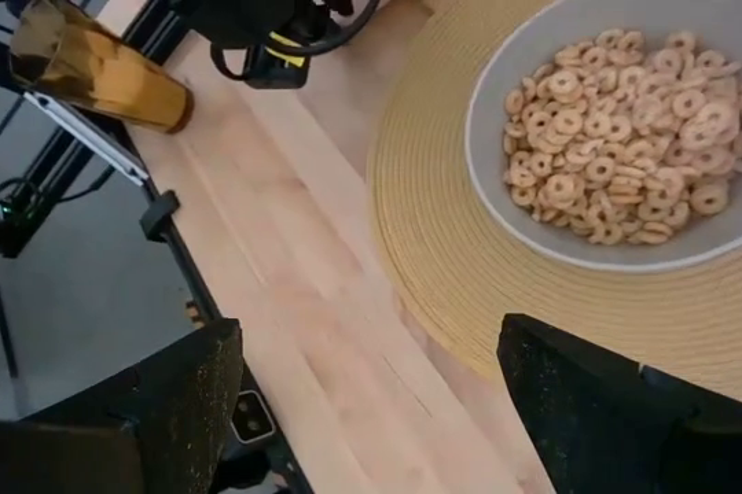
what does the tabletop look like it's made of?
The tabletop looks like light-coloured wood.
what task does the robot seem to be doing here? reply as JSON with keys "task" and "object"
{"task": "handling or serving breakfast cereal", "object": "bowl of ring-shaped cereal"}
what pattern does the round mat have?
It has fine concentric rings, like a coiled weave.
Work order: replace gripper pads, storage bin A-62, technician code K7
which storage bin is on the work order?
Bin A-62
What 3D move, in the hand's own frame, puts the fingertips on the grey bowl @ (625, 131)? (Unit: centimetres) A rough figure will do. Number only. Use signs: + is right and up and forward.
[16, 3, 17]
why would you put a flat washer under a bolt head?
It spreads the clamping load over a larger area and protects the surface.
